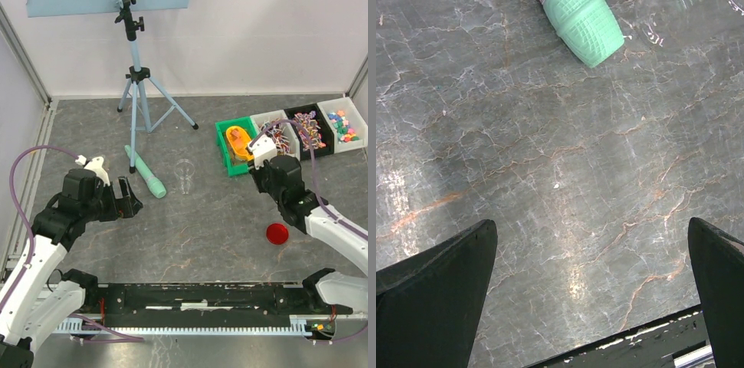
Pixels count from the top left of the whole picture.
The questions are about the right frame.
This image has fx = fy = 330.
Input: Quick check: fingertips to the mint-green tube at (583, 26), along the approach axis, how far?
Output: 165 mm
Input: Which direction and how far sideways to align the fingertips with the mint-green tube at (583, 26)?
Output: 6 mm to the left
